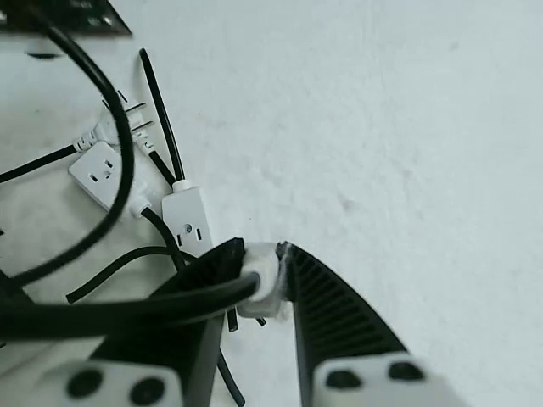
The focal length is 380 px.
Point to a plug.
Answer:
(259, 284)

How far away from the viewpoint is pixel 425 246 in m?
0.236

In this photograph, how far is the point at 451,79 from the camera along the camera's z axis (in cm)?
28.1

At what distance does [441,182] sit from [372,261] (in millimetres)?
72

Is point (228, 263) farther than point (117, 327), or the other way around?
point (228, 263)

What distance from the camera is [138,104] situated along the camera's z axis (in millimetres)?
275

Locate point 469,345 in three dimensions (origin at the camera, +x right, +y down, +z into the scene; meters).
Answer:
(0.112, 0.082, 0.215)

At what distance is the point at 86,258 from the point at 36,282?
31 millimetres

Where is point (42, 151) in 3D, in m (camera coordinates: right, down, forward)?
(-0.151, -0.031, 0.262)

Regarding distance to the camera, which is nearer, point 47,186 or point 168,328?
point 168,328

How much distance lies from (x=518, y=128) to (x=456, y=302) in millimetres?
132

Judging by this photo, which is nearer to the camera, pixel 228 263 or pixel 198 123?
pixel 228 263

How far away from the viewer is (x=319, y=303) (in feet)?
0.348

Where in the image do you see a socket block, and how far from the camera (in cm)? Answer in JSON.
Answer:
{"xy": [187, 222], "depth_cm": 22.0}

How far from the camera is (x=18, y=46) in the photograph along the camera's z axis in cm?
29.6

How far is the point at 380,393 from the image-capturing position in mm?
71

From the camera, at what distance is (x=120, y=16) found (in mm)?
307

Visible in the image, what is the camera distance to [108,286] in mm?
228

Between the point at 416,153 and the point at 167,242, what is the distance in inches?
6.70
